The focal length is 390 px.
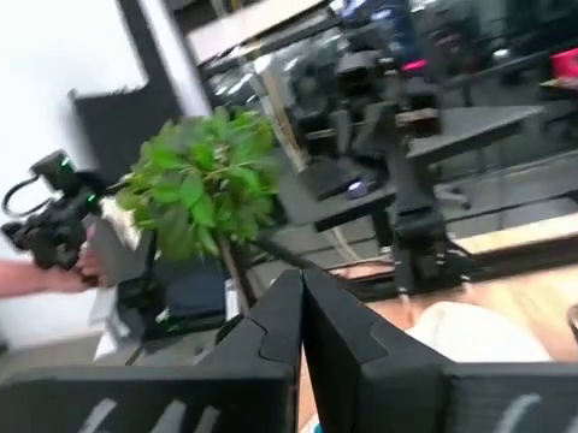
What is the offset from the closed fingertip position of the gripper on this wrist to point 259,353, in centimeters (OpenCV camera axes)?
(-0.9, 0.3, -4.8)

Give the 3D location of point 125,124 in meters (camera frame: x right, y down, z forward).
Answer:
(-1.281, -0.722, 3.000)

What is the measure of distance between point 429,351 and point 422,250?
0.694 m

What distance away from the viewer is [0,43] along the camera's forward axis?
2.632 meters

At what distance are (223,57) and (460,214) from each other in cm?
252.4

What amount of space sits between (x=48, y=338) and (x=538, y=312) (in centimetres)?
372.7

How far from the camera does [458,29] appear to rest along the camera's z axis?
11.595ft

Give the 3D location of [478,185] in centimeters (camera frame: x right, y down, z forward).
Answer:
(164.3, -26.6, 348.7)

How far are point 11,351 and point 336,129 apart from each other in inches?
153.57

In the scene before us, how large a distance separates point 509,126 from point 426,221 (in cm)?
70.1

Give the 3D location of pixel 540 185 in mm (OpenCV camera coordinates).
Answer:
(1928, -236, 3104)

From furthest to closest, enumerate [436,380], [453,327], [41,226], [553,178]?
1. [553,178]
2. [41,226]
3. [453,327]
4. [436,380]

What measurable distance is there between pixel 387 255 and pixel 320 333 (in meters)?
0.844

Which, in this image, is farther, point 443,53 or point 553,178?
point 443,53

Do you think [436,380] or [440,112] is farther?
[440,112]

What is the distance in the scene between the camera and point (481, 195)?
3.273 metres

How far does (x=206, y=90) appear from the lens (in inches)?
148.61

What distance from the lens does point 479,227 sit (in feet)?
9.004

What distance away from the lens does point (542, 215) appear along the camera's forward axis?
2.641m

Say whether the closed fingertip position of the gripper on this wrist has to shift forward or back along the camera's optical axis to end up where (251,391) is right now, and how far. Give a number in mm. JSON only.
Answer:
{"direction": "back", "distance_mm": 74}

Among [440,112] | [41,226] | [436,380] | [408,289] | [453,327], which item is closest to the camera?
[436,380]

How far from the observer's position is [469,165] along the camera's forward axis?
3673mm

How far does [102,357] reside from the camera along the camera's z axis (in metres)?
2.654

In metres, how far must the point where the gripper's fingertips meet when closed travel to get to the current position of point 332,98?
0.463

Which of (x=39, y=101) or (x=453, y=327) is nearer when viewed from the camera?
(x=453, y=327)

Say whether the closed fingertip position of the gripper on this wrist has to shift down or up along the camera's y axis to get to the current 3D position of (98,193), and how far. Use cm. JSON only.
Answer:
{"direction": "up", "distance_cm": 6.3}

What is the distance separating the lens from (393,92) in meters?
0.502
